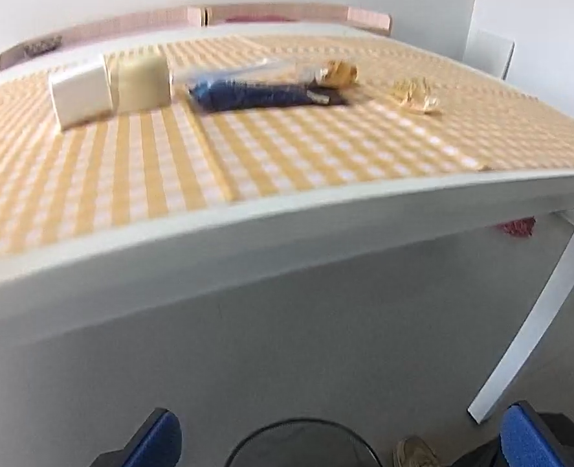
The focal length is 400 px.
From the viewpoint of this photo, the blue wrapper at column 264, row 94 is 37.3cm away.
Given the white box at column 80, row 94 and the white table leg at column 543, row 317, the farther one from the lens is the white table leg.
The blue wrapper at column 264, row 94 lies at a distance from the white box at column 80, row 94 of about 18.4cm.
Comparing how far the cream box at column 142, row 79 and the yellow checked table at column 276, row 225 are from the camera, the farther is the cream box.
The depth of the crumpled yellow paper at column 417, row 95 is 39.2cm.
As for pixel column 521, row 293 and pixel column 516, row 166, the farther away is pixel column 521, row 293.
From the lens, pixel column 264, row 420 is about 87.9cm away.
